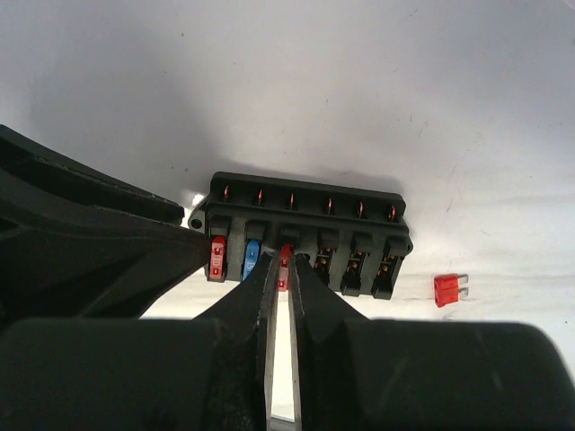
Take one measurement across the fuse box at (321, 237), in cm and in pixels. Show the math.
Actual size ~ 9.9 cm
Opposite edges: (188, 223), (413, 247)
Size in pixels = sqrt((413 - 188)**2 + (247 - 223)**2) = 226 px
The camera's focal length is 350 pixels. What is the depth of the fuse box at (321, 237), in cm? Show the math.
Depth = focal length * actual size / size in pixels = 350 * 9.9 / 226 = 15.3 cm
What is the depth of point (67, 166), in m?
0.12
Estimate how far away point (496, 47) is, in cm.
13.7
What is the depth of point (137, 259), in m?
0.11
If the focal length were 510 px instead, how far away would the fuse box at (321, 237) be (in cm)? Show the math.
Depth = focal length * actual size / size in pixels = 510 * 9.9 / 226 = 22.3 cm
